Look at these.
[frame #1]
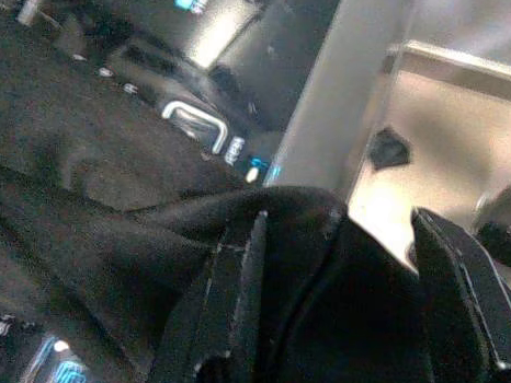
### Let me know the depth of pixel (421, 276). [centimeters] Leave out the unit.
9.3

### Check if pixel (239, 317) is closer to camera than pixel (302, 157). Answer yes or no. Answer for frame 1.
yes

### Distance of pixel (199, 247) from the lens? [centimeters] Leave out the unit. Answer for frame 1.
9.9

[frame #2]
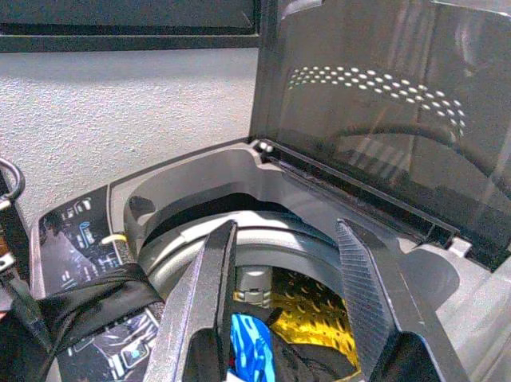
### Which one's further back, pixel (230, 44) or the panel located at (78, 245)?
pixel (230, 44)

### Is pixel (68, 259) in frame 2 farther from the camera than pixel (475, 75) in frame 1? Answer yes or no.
no

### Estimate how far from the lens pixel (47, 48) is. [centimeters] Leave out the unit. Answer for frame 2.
46.4

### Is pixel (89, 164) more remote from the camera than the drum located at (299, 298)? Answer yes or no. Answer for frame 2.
no

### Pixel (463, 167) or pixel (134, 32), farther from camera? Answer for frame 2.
pixel (134, 32)

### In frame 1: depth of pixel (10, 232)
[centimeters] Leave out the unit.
10.5

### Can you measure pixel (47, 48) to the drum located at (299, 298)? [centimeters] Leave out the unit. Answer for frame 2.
62.9

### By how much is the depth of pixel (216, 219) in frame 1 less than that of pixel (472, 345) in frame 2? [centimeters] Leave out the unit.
16.3

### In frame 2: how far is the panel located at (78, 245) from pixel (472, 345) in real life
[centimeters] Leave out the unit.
39.1

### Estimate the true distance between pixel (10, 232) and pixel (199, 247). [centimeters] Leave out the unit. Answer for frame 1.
4.4

